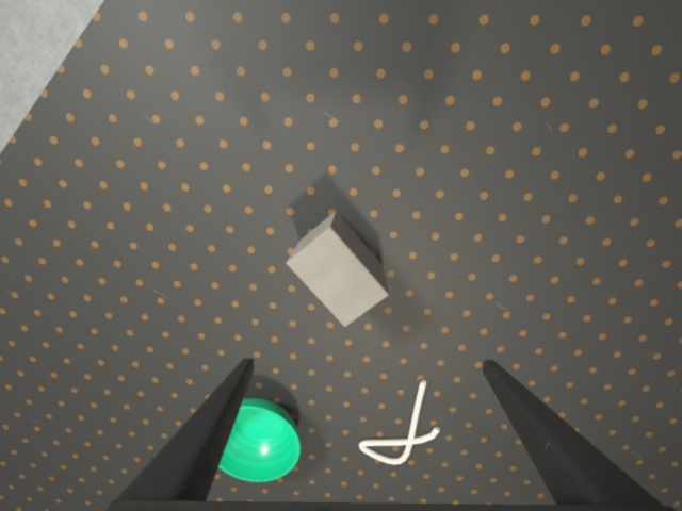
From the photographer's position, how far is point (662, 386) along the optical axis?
1.061 ft

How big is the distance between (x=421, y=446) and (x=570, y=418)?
0.148 metres

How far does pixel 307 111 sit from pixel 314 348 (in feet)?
0.687

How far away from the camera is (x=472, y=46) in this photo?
248 millimetres

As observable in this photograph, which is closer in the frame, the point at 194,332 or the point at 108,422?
the point at 194,332

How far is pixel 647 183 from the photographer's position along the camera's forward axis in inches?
10.66

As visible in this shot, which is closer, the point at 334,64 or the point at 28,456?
the point at 334,64

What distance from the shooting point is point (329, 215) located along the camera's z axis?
0.951 feet

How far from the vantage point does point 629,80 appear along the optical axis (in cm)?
25.0

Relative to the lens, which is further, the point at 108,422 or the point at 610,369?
the point at 108,422

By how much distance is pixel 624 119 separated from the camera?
10.16 inches

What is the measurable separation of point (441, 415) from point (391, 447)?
0.064 m

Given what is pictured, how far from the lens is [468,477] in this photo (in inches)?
14.42

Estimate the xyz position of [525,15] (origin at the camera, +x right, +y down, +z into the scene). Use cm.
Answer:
(12.9, -16.8, 24.1)

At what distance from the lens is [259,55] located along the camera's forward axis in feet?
0.842

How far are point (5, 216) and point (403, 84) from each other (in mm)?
356

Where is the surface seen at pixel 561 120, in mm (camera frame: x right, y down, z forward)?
(166, -102, 260)
